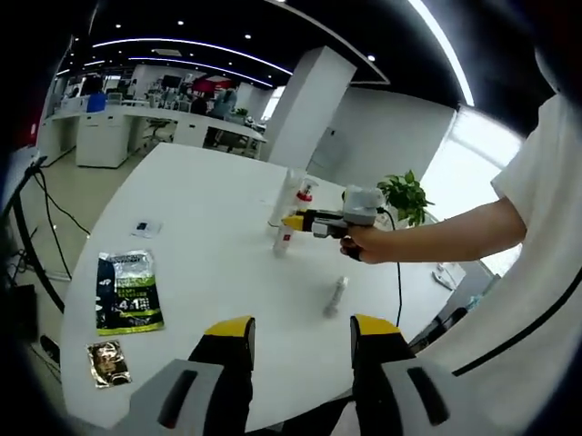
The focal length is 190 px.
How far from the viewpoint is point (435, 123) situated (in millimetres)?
1945

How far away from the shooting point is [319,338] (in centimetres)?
28.9

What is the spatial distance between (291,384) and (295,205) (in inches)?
14.93

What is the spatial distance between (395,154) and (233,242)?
2875 millimetres

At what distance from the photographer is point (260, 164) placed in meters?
1.056

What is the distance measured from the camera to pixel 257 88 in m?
4.706

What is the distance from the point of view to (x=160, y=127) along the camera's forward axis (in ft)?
9.627

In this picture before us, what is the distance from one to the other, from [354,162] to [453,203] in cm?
180.2

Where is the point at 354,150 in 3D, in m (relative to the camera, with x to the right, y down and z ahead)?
(0.959, -1.406, 3.096)

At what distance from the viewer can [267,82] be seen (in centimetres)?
467.7

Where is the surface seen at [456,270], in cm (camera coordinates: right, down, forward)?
(125.1, 32.1, 112.8)

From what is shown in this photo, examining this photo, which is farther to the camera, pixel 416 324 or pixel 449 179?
pixel 449 179

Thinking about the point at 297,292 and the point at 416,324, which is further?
the point at 416,324

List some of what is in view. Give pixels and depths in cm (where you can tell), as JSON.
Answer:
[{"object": "white desk", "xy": [209, 209], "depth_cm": 46.8}, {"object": "green packet", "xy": [128, 292]}, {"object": "slim bottle", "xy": [336, 297], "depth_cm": 37.4}, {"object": "small bottle", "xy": [283, 240], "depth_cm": 42.6}, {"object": "tall white tube", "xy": [285, 196], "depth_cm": 44.0}, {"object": "red-collared pump bottle", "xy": [305, 195], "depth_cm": 46.6}]

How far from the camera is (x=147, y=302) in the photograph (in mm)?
197

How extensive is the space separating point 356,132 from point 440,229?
3.376 meters

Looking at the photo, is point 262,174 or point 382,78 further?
point 382,78

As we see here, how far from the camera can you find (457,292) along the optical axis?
1570 mm
